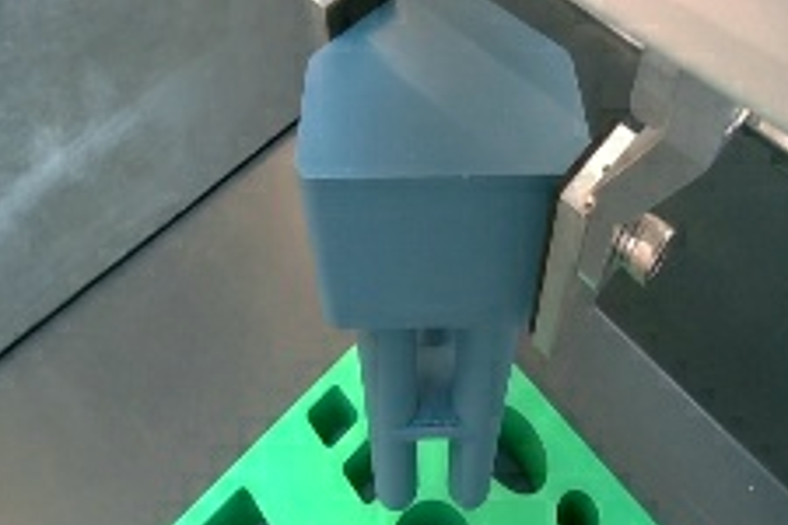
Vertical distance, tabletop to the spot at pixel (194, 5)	0.086 m
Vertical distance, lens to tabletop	0.373 m
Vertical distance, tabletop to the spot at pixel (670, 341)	0.025 m
